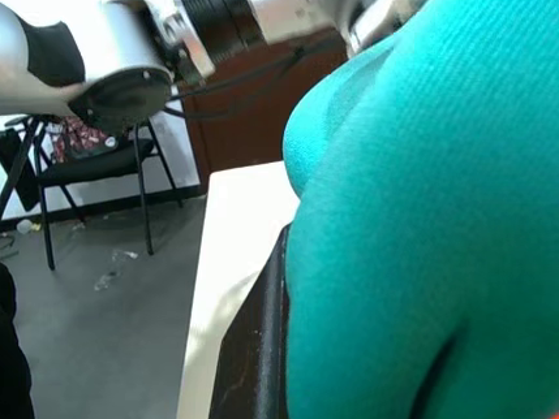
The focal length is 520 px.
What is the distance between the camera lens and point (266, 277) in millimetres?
73

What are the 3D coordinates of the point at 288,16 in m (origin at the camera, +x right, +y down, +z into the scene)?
(0.006, -0.127, 0.334)

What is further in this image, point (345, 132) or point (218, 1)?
point (218, 1)

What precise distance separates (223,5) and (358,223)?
0.30 metres

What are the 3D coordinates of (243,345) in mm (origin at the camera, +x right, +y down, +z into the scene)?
(-5, 18, 67)

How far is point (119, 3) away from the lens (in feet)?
1.06

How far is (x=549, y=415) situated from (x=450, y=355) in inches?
0.57

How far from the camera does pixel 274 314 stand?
0.219ft

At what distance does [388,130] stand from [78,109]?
311mm

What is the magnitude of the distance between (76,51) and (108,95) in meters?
0.03

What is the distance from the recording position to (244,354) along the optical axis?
0.07m

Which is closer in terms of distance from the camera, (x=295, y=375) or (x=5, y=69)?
(x=295, y=375)

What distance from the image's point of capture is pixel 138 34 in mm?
324

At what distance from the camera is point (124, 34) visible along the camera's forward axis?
1.047 feet

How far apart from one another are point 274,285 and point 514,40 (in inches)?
1.66

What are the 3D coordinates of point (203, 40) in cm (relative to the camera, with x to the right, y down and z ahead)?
(-4.9, -10.9, 33.2)

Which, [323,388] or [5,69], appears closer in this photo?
[323,388]

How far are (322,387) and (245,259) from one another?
1.456ft

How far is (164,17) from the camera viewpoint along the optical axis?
0.33 metres

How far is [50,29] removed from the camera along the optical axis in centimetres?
30.7

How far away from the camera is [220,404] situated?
65 mm
